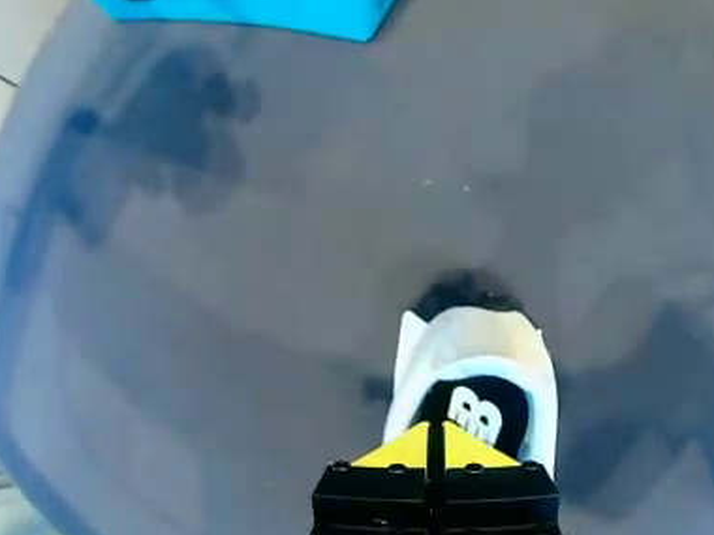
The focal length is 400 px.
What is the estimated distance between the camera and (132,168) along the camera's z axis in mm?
325

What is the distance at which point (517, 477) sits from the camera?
7.5 centimetres

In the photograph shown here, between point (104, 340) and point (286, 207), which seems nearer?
point (286, 207)

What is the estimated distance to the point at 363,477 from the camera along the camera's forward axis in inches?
3.26

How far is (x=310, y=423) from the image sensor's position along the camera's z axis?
273 mm

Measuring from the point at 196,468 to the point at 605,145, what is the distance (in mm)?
425

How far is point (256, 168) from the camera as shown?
0.298m

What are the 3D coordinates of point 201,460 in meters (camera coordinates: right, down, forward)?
(-0.138, 0.158, 0.288)

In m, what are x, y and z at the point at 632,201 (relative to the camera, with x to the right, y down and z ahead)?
(0.203, -0.052, 0.241)

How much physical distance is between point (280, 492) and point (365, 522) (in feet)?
0.800

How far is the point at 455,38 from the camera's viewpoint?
27.8cm

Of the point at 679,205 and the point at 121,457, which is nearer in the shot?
the point at 679,205

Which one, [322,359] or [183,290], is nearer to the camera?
[322,359]

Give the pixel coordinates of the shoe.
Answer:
(472, 383)

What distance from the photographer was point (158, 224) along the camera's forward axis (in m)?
0.312

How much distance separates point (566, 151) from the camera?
0.834ft

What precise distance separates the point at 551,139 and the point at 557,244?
0.081 m

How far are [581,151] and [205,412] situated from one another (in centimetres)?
35.7
